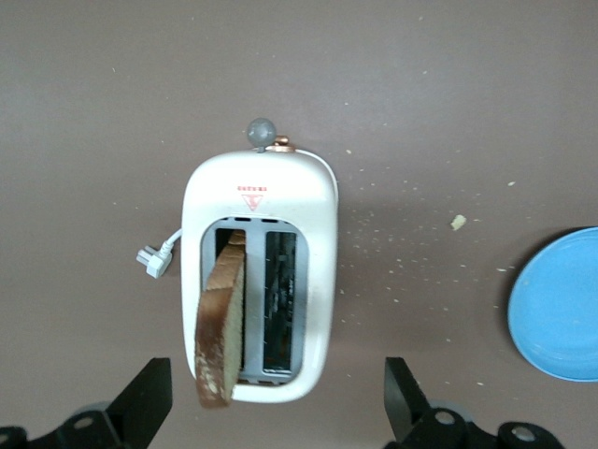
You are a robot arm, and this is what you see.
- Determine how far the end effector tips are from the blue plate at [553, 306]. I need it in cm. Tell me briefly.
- 43.1 centimetres, roughly.
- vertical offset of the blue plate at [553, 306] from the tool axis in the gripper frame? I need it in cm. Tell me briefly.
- It's 5.9 centimetres down in the gripper's frame.
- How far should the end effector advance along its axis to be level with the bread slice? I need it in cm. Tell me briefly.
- 7.0 centimetres forward.
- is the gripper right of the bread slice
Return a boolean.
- true
